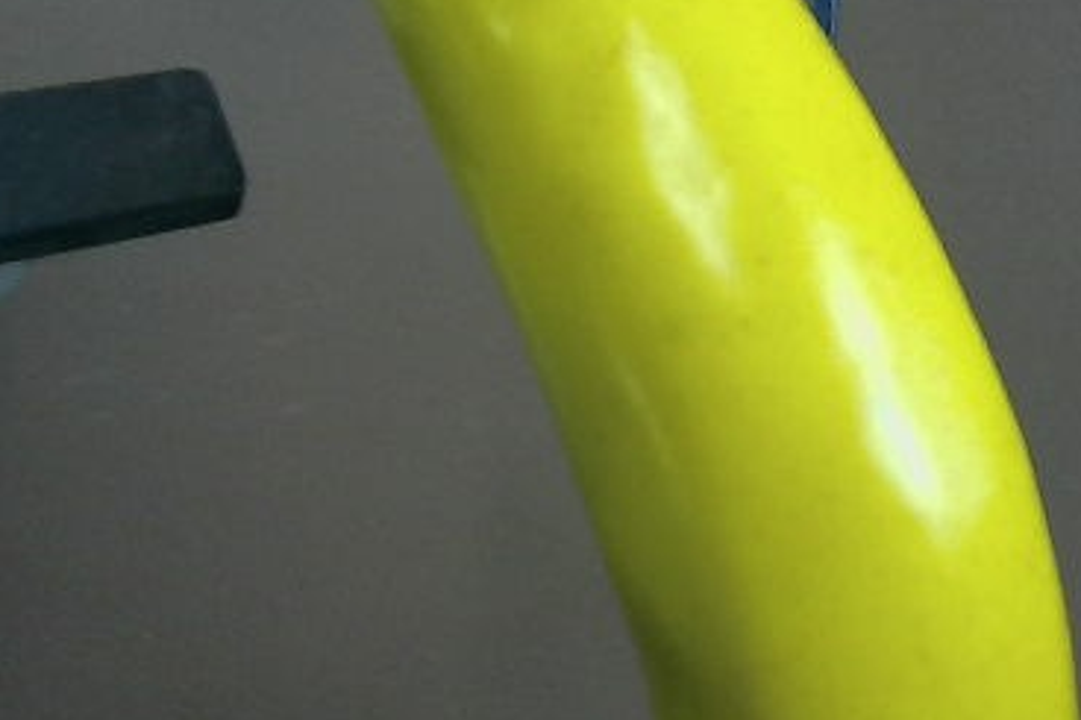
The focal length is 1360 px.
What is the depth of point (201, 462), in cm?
47.9
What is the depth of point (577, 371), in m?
0.118
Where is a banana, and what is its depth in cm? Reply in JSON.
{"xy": [774, 389], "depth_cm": 11.0}
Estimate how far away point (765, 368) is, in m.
0.110
